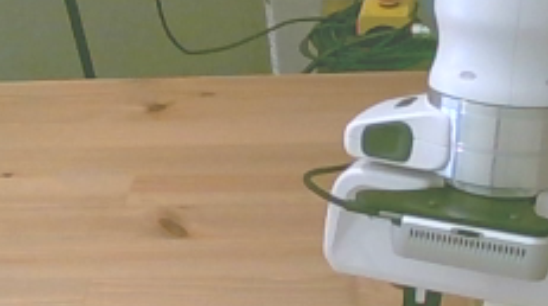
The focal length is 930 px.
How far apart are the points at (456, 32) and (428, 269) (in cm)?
14.7
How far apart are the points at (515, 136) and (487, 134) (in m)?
0.015
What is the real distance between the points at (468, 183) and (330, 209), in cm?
9.1
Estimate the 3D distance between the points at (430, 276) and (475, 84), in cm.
12.9
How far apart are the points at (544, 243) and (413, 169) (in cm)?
8.5
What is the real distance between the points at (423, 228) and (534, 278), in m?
0.070
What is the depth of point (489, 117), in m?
0.493
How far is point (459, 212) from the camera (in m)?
0.543
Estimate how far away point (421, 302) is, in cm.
57.0
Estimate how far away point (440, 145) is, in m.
0.511
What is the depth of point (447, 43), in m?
0.509
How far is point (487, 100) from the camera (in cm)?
49.1
